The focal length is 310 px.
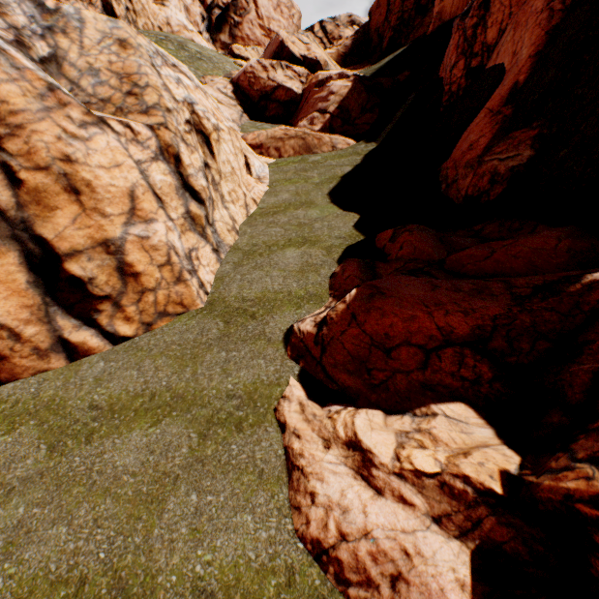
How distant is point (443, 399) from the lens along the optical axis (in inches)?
231

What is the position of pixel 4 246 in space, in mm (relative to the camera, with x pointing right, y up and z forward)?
(-6528, 1179, 6914)

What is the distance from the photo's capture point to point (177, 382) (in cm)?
698

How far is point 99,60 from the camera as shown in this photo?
29.6 feet

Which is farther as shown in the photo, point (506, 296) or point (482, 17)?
point (482, 17)

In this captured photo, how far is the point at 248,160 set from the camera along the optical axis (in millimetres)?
15480

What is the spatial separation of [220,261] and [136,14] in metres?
53.0

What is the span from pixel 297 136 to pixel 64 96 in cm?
1360

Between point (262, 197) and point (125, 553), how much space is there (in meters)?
12.9

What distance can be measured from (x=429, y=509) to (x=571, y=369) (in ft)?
10.5

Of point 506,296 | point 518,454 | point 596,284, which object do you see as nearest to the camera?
point 518,454

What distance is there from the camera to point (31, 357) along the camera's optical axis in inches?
286

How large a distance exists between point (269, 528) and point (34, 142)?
930 cm

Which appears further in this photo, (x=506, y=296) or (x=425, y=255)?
(x=425, y=255)

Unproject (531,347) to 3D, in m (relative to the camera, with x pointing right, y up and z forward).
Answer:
(4.26, -0.88, 5.63)

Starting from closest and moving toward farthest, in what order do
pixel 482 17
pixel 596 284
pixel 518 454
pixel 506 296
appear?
pixel 518 454 < pixel 596 284 < pixel 506 296 < pixel 482 17

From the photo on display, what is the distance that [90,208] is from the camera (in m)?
7.62

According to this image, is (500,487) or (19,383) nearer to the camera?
(500,487)

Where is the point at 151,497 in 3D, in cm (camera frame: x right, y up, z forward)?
(-249, -334, 521)

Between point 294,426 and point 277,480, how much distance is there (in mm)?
930

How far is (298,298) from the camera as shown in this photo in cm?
871

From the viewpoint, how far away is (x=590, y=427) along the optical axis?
4.02m

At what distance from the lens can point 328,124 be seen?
21.7m
